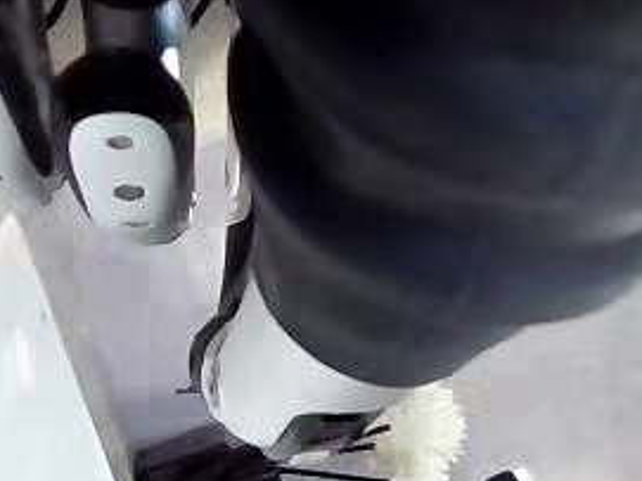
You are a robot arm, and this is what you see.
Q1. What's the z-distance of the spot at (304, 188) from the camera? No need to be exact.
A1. Close to 9 centimeters.

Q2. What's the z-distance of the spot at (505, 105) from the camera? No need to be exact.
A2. Close to 7 centimeters.

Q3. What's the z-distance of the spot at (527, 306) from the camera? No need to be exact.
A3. Close to 10 centimeters.

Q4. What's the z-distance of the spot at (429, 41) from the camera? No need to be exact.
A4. Close to 6 centimeters.

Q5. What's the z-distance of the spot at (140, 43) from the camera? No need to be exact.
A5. Close to 10 centimeters.

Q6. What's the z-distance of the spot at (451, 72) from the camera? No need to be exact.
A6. Close to 6 centimeters.

